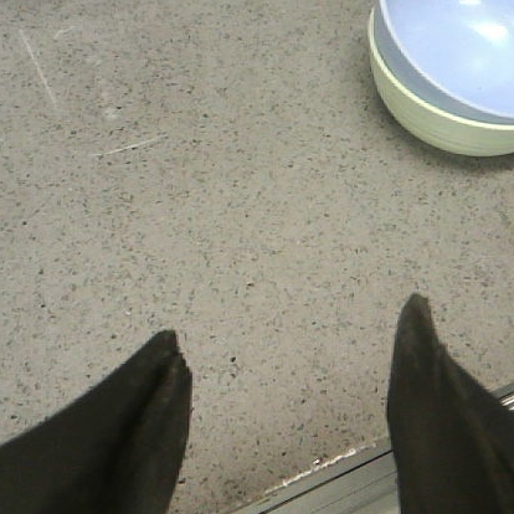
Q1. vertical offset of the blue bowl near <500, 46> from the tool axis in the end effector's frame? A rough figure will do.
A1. 2 in up

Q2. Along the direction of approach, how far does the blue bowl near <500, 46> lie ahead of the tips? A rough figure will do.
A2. approx. 12 in

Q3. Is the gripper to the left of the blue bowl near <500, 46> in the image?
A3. yes

